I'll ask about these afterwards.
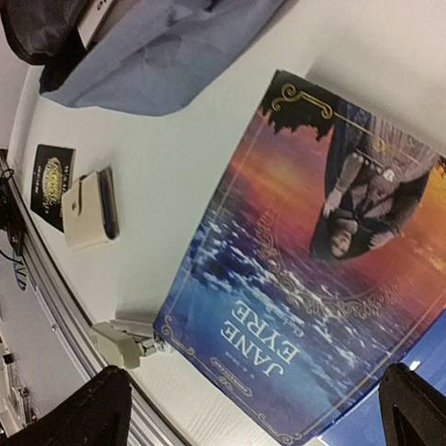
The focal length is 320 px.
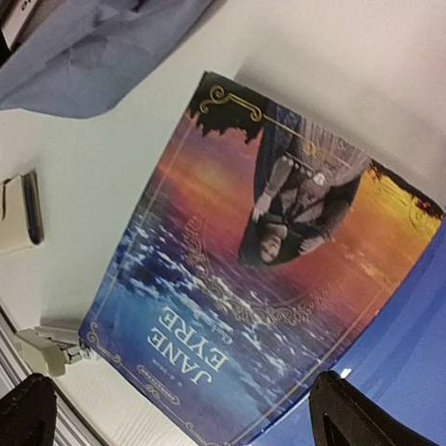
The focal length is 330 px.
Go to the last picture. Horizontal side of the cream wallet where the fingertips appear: right
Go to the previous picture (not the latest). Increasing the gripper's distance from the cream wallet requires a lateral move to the right.
